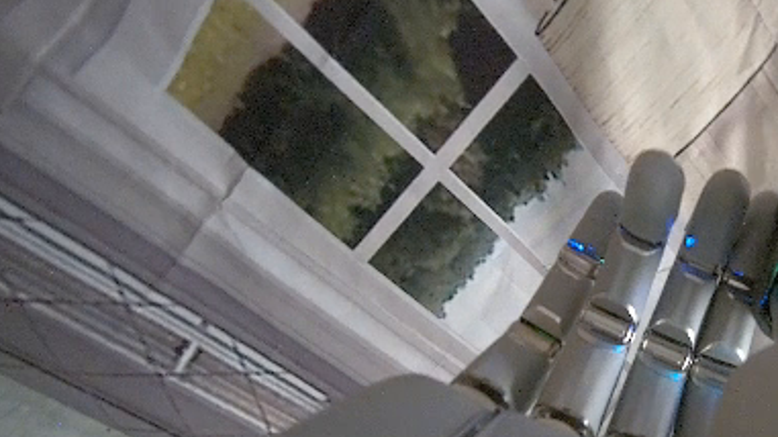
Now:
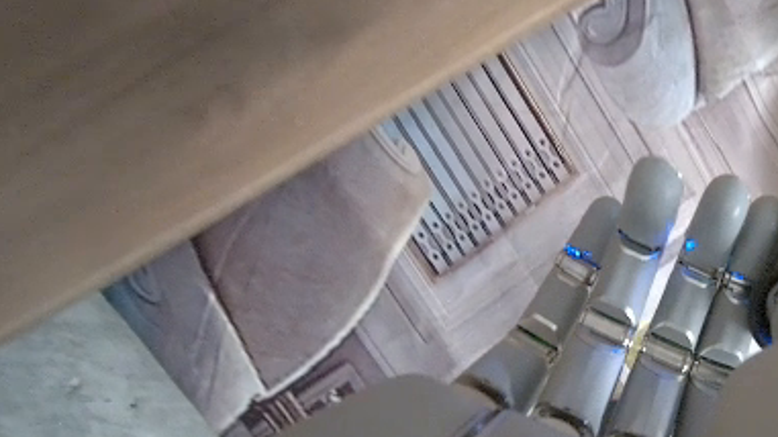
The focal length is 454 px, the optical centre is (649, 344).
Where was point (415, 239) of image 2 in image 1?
out of view
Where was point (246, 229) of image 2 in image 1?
out of view
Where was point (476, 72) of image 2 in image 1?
out of view
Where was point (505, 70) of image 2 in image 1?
out of view
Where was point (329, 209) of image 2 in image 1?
out of view
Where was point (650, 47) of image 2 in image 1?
out of view
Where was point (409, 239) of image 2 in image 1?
out of view
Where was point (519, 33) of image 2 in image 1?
out of view
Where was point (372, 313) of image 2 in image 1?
out of view
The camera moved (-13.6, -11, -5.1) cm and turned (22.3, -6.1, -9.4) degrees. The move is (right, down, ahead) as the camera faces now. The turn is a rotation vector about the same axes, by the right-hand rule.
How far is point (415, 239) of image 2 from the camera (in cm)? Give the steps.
In image 1: out of view, so can't triangulate
Depth by eye ≈ 36.4 cm
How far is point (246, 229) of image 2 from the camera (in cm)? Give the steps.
In image 1: out of view, so can't triangulate
Depth by eye ≈ 34.3 cm
